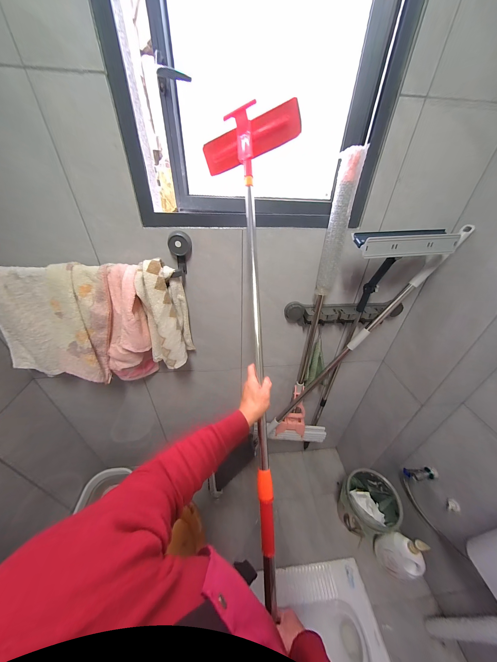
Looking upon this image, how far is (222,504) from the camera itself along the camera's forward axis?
3.918 feet

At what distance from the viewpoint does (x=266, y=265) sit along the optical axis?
659mm

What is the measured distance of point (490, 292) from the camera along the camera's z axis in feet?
1.881

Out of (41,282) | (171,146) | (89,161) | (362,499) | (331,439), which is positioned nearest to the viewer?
(89,161)

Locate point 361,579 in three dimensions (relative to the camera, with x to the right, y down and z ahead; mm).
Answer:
(581, 1276, 1080)

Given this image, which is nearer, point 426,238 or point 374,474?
point 426,238

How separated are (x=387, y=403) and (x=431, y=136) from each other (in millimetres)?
957

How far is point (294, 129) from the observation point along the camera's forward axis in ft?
1.875

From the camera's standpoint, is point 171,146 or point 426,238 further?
point 171,146

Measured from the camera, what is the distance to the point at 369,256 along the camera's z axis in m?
0.524

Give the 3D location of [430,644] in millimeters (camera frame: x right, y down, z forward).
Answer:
(826, 1430, 959)

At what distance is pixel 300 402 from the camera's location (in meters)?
0.967

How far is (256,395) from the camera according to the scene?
0.454 m

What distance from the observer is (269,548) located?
1.480 ft

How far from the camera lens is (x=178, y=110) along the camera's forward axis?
2.079 feet

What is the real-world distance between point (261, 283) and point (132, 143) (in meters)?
0.455

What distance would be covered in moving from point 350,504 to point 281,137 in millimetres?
1502

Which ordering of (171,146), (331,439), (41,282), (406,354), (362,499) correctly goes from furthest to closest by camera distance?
1. (331,439)
2. (362,499)
3. (406,354)
4. (171,146)
5. (41,282)

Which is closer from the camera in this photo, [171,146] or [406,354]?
[171,146]

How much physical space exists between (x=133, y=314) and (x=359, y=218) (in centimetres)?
69.5

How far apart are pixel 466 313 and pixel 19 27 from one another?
1.202 meters

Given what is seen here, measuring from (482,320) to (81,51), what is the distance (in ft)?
3.651

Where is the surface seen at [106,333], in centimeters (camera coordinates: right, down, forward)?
(-42.1, 0.9, 62.6)
